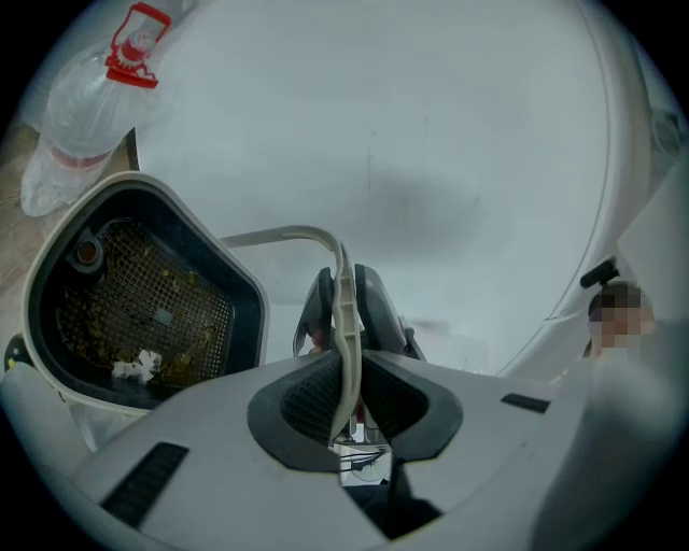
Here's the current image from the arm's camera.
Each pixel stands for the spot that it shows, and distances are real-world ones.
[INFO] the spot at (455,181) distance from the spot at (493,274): 42.2 centimetres.
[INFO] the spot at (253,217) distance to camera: 45.8 centimetres.
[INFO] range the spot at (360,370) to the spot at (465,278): 63.8 centimetres.
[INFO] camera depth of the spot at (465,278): 54.4 centimetres.
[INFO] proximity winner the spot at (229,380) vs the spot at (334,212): The spot at (229,380).
